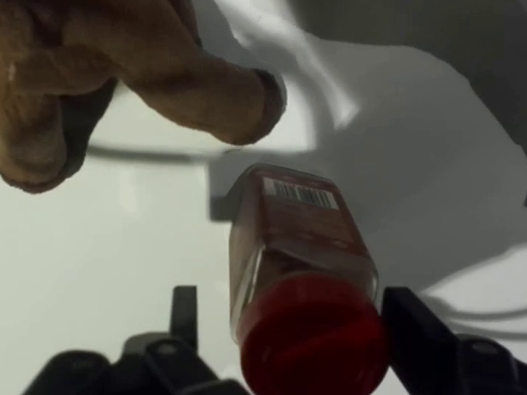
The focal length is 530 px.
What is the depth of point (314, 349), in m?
0.156
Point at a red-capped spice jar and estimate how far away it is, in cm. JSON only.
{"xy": [305, 324], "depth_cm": 15.5}
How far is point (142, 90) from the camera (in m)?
0.166
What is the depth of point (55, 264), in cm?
27.3
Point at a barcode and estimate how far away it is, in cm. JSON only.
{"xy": [296, 192], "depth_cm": 21.6}
